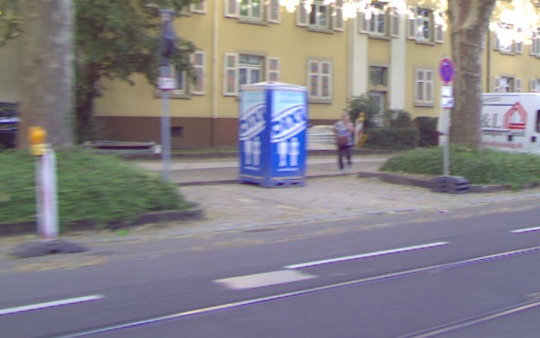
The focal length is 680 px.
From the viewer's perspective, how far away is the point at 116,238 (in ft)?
30.4

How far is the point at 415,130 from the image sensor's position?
2730 cm

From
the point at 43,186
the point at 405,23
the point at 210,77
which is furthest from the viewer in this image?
the point at 405,23

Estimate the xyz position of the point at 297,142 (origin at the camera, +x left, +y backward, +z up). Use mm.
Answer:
(-650, -15653, 591)

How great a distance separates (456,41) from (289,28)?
39.6 feet

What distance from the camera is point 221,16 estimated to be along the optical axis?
2614 cm

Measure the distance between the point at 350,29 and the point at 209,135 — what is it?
8448 millimetres

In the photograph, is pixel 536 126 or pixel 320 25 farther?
pixel 320 25

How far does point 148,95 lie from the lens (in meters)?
24.6

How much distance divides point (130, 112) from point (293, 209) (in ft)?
45.1

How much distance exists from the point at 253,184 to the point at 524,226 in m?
6.96

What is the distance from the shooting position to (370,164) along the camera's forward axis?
64.8ft

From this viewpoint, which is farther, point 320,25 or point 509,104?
point 320,25

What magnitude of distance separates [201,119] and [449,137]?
11.3 metres

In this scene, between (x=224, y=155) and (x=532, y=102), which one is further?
(x=224, y=155)

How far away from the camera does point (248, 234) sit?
9517 mm

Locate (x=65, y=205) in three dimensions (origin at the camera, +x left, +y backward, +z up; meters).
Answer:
(2.76, -9.53, -0.46)

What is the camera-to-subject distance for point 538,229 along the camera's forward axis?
9.37m

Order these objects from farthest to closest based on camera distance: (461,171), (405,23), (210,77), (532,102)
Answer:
1. (405,23)
2. (210,77)
3. (532,102)
4. (461,171)

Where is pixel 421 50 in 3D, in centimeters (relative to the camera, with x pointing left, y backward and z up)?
(-749, -3287, 559)

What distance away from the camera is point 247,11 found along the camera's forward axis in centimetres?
2699

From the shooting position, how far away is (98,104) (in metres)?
23.6

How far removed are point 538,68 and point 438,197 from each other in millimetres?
28747
